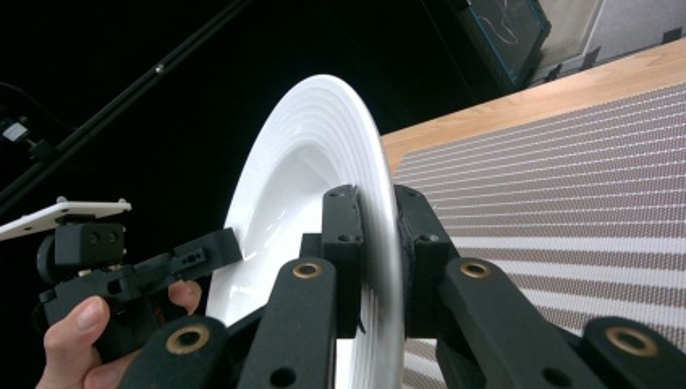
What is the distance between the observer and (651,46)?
1.219 metres

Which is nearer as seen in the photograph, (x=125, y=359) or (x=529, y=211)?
(x=125, y=359)

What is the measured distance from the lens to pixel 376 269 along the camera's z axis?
8.3cm

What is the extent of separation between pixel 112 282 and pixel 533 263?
282 mm

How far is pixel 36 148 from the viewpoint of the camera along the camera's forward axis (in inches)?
34.97

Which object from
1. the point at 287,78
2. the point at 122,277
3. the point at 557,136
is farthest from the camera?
the point at 287,78

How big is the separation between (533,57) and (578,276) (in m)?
1.729

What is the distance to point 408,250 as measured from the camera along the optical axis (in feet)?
0.259

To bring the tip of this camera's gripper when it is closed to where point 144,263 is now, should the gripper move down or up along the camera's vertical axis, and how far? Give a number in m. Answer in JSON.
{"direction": "down", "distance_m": 0.037}

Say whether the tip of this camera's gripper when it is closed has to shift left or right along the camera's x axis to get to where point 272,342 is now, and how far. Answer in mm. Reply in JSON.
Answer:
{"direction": "left", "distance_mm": 19}

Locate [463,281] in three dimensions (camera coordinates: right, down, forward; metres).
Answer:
(0.023, 0.016, 0.066)

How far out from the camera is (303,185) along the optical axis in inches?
7.91

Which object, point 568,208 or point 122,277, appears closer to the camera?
point 122,277

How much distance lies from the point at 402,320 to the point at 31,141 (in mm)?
1177

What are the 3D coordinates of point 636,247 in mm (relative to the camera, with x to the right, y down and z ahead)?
(183, 33, 217)

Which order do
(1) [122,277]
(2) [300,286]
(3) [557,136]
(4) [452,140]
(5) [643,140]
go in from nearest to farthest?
1. (2) [300,286]
2. (1) [122,277]
3. (5) [643,140]
4. (3) [557,136]
5. (4) [452,140]

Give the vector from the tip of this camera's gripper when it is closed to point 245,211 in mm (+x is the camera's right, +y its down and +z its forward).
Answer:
(-74, 5, 123)

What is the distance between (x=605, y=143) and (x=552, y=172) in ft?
0.146

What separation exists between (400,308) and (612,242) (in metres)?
0.225

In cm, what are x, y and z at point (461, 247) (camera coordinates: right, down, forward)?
(10.7, 4.8, 31.6)

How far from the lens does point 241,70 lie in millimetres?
1262

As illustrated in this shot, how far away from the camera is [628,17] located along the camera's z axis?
1.407 metres

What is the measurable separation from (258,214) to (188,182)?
1073mm

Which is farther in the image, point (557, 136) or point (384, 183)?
point (557, 136)

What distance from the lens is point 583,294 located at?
220mm

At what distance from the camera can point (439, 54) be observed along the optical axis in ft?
4.454

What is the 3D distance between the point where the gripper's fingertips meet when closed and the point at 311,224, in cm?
8.9
